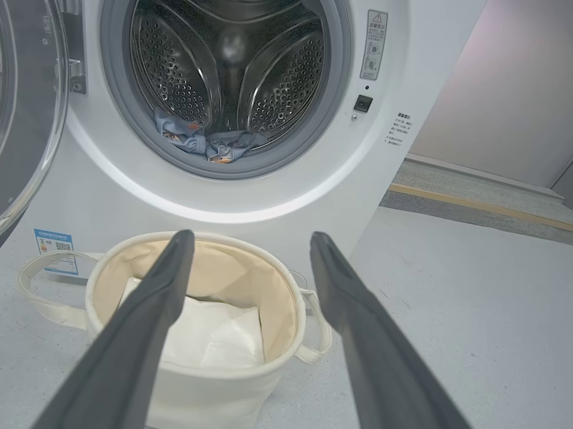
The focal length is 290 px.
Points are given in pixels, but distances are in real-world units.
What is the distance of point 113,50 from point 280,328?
0.453 metres

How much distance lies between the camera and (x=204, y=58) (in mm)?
671

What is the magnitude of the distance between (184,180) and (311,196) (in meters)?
0.215

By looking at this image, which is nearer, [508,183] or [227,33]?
[227,33]

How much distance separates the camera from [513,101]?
141.0 cm

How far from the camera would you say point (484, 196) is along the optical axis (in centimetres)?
144.2

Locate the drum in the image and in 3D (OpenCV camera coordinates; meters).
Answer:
(238, 60), at (-0.116, -0.373, 0.687)

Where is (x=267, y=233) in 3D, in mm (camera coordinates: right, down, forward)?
(-35, 35, 535)

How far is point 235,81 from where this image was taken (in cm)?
71.6

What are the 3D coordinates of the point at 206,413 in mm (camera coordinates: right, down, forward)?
(-106, 265, 380)

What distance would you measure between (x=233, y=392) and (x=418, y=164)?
1.448m

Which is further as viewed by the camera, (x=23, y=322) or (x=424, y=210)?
(x=424, y=210)

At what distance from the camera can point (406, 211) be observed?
4.394ft

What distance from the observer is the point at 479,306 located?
93.0 cm

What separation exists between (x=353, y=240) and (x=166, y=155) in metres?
0.365

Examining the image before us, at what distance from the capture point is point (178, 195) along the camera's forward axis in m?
0.490

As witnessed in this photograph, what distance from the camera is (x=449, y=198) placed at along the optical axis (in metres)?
1.321

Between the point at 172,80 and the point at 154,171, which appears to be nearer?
the point at 154,171
